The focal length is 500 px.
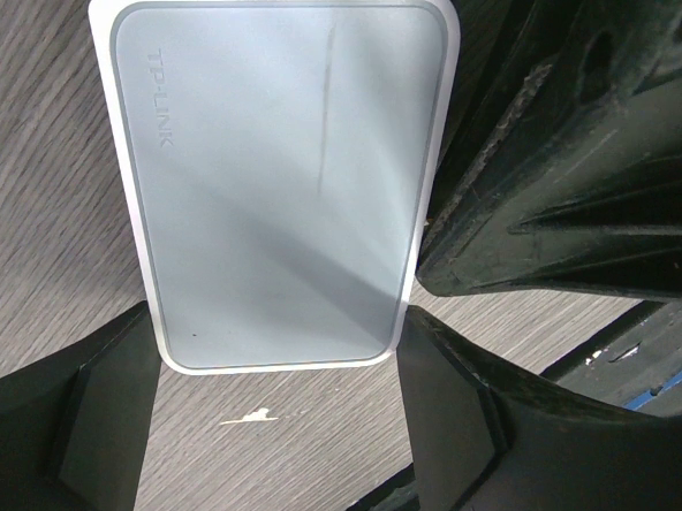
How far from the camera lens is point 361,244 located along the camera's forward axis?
0.123m

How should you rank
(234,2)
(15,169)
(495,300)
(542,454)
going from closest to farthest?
(542,454)
(234,2)
(15,169)
(495,300)

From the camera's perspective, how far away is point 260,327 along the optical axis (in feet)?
0.442

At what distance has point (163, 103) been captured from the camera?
94 millimetres

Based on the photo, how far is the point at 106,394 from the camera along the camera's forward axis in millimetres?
97

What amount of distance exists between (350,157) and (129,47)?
0.160ft

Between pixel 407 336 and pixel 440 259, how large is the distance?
0.077 feet

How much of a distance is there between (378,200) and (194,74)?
0.049m

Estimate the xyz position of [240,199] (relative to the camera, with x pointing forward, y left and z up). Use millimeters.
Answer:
(110, 23, 12)

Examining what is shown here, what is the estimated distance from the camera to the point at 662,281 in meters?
0.109

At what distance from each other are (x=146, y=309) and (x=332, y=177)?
6.1 cm

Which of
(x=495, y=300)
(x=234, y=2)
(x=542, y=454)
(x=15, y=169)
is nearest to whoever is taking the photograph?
(x=542, y=454)

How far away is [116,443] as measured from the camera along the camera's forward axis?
102 mm

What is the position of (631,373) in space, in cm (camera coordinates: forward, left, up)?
(26.2, -14.2, -5.8)

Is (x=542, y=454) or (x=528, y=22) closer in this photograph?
(x=542, y=454)

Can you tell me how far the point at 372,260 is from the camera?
12.7 cm

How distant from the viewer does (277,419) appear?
0.207m

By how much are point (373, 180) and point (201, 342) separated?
0.214 feet

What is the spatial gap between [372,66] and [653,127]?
0.157ft

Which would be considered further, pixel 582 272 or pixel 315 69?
pixel 582 272

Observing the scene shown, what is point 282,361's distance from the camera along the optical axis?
0.145 meters

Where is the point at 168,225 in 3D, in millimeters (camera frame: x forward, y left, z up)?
(111, 40, 7)

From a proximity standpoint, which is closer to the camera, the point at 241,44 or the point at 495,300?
the point at 241,44
